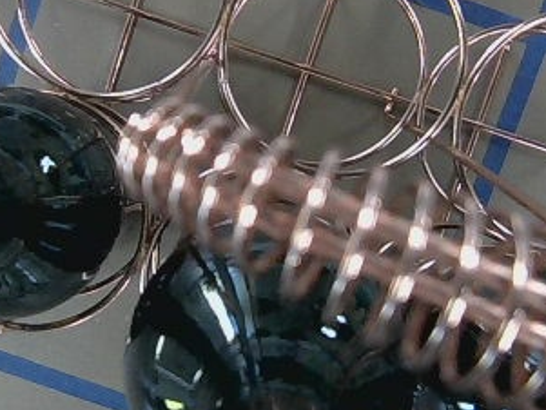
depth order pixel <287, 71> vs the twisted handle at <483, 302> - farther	pixel <287, 71>
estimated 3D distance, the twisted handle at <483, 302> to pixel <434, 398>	19.2 centimetres
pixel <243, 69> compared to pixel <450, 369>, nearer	pixel <450, 369>
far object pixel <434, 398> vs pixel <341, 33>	pixel <341, 33>
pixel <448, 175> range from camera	41.5 centimetres
